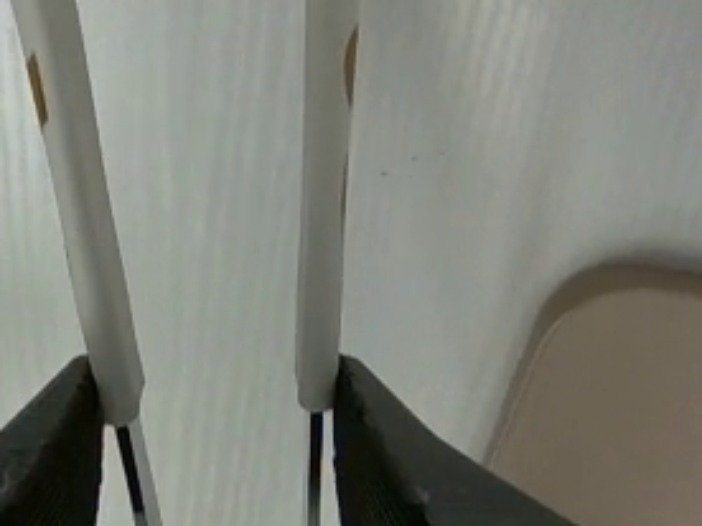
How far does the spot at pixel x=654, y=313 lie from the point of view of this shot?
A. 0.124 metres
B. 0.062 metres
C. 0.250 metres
C
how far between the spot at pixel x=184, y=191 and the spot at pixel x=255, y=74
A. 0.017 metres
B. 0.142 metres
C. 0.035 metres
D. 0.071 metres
C
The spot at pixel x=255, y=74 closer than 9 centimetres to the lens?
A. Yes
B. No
B
